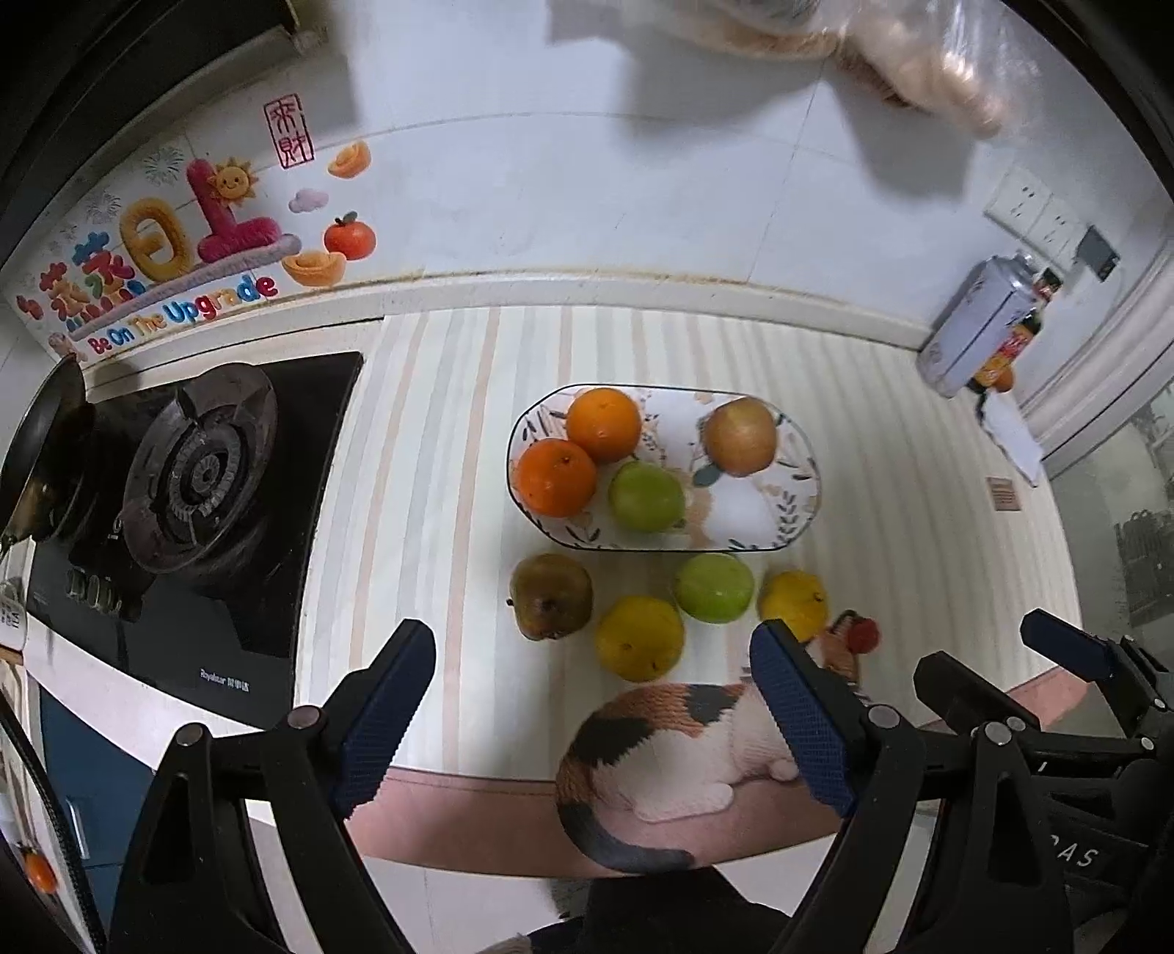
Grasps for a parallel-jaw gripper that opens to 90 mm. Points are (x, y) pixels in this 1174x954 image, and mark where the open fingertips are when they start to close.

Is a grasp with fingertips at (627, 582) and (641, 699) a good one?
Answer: Yes

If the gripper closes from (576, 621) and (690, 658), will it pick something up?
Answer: No

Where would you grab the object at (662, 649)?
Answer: [[605, 594], [671, 684]]

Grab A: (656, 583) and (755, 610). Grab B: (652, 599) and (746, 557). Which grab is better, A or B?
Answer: A

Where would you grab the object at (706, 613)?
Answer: [[678, 553], [737, 634]]

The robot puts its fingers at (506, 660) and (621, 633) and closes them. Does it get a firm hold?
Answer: No

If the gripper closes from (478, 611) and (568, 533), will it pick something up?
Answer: No

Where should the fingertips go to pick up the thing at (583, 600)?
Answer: [[500, 605], [606, 591]]

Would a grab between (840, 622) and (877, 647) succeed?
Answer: Yes

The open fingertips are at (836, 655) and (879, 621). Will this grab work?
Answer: Yes

